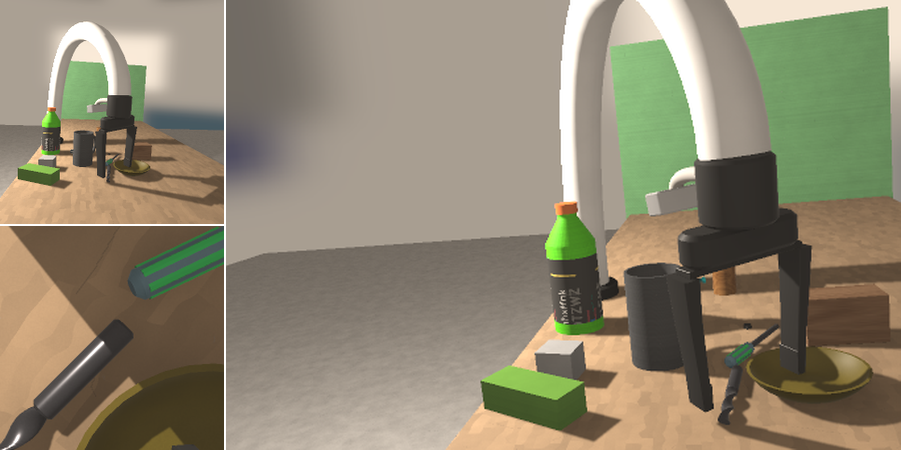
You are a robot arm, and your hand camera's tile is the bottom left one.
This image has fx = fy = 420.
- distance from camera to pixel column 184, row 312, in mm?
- Pixel column 184, row 312 sits about 188 mm away.
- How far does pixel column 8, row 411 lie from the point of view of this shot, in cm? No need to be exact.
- Estimated at 18 cm.
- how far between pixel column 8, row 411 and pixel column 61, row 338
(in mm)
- Somewhere around 40 mm.
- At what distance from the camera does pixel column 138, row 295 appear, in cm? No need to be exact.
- Its depth is about 17 cm.
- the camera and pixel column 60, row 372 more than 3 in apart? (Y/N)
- Y
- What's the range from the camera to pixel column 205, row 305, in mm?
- Pixel column 205, row 305 sits about 189 mm away.
